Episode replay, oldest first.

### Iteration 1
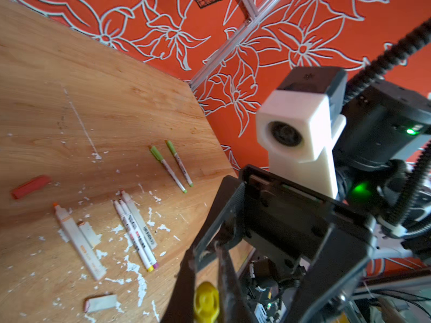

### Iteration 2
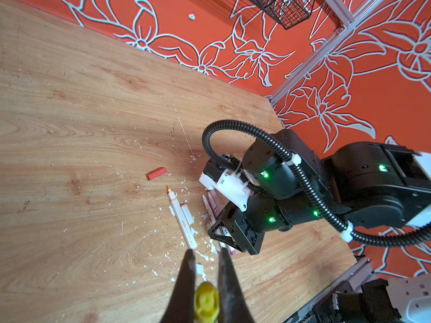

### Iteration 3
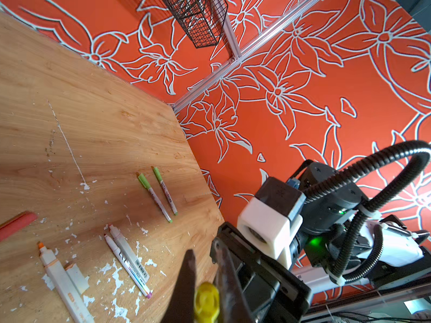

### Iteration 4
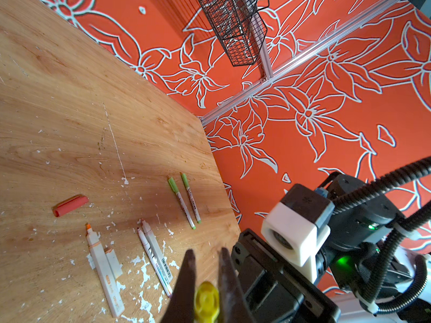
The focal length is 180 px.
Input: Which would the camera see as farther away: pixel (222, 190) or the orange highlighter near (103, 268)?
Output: Pixel (222, 190).
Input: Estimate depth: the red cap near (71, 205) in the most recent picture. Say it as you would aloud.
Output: Twenty-four centimetres.
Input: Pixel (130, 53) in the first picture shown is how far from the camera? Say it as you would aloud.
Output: Sixty-two centimetres.
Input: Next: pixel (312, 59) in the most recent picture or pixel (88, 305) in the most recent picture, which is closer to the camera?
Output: Pixel (88, 305) in the most recent picture.
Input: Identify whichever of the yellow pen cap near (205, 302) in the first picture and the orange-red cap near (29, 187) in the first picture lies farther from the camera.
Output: The orange-red cap.
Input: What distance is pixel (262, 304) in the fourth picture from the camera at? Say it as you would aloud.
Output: Sixteen centimetres.
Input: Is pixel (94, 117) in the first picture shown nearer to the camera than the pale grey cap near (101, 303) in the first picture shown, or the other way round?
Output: The pale grey cap near (101, 303) in the first picture shown.
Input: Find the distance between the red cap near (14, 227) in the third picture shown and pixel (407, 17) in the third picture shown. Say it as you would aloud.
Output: One hundred seventeen centimetres.
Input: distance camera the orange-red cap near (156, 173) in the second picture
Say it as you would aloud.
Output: Thirty-six centimetres.
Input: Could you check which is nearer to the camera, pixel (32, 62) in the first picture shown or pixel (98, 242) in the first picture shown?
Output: Pixel (98, 242) in the first picture shown.
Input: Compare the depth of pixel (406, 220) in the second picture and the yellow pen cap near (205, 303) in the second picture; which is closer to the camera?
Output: The yellow pen cap near (205, 303) in the second picture.
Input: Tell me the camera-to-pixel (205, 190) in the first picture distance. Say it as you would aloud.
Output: Fifty-six centimetres.
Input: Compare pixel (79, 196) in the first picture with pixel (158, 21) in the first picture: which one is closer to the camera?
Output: Pixel (79, 196) in the first picture.
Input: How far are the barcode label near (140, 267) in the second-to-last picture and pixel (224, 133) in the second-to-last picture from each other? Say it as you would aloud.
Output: Sixty-six centimetres.
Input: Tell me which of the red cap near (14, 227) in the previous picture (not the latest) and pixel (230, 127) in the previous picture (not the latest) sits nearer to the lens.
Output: The red cap near (14, 227) in the previous picture (not the latest).
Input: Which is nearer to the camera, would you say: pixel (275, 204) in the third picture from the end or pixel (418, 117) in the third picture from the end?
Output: Pixel (275, 204) in the third picture from the end.
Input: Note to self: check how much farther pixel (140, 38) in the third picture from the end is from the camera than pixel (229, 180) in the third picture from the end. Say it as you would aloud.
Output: Twenty-five centimetres.
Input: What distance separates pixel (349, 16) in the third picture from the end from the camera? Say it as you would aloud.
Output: Sixty-nine centimetres.
